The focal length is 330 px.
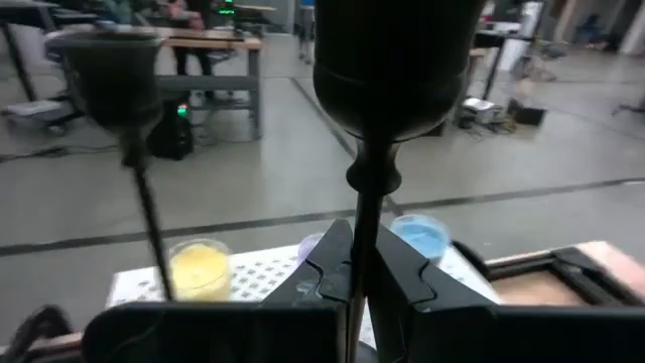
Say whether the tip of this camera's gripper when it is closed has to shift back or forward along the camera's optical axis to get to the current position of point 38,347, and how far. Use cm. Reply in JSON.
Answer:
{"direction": "forward", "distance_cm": 24.5}

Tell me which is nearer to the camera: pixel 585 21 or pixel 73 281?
pixel 73 281

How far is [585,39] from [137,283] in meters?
7.400

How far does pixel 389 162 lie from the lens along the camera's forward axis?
7.6 centimetres

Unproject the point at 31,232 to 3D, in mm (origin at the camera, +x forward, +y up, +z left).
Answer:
(1733, -259, 1575)

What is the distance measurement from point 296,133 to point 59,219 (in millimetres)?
2010

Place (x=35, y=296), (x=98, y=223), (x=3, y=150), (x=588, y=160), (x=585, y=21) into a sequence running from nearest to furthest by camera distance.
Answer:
(x=35, y=296) < (x=98, y=223) < (x=3, y=150) < (x=588, y=160) < (x=585, y=21)

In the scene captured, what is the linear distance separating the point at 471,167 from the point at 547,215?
75.5cm

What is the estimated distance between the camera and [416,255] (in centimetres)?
7.7

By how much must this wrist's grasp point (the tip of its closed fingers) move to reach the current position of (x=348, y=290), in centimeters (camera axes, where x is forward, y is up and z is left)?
(-4.7, -0.1, 0.6)

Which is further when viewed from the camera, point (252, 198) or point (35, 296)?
point (252, 198)

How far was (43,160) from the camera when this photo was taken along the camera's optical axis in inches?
93.16

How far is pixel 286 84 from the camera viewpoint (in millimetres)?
4738

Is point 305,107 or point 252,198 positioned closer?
point 252,198

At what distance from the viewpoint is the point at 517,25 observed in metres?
3.857

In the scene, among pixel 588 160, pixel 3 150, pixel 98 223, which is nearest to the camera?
pixel 98 223

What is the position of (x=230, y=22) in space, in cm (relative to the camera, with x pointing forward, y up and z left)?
(288.9, 143.9, 84.4)

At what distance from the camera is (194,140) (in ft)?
9.085

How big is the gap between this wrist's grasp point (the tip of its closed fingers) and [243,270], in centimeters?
21.5

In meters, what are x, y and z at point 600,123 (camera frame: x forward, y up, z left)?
(4.382, 0.824, -3.736)

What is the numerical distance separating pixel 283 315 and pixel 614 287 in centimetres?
67.0

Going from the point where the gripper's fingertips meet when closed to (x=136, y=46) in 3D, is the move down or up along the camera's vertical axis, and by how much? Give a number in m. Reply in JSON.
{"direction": "up", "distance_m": 0.066}

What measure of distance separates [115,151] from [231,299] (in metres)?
2.819

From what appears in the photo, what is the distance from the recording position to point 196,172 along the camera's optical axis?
95.55 inches

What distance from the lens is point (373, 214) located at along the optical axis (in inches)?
3.23

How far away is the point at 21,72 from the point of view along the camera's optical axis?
2750 millimetres

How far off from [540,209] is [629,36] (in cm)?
513.2
